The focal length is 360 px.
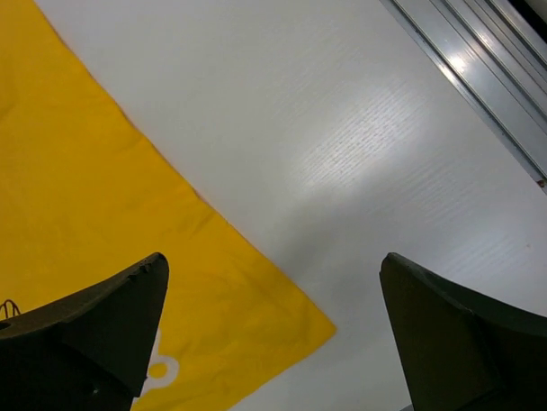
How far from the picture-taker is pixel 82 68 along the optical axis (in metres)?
0.360

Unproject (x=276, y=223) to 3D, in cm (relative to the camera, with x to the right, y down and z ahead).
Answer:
(0.3, 1.6, 33.1)

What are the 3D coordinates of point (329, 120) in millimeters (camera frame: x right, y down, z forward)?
(49, -75, 310)

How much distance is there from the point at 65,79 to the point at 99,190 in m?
0.119

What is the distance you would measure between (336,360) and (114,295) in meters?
0.279

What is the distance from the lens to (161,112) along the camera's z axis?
1.138ft

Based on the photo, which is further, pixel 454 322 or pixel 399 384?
pixel 399 384

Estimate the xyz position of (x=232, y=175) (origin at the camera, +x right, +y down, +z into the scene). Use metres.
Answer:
(-0.039, -0.029, 0.336)

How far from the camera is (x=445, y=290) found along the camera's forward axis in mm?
97

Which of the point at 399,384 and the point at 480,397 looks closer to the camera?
the point at 480,397

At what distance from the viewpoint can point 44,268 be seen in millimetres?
370

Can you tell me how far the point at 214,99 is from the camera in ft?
1.092

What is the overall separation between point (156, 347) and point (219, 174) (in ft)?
0.593

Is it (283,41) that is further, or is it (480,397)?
(283,41)

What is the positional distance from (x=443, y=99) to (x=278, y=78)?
141mm

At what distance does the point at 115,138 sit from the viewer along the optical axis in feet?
1.168

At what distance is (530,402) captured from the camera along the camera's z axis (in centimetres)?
6.3

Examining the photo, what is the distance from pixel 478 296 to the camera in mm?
93

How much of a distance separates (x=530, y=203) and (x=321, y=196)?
16.8cm

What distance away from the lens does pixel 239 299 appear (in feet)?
1.117

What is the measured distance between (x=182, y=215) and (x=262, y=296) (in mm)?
110
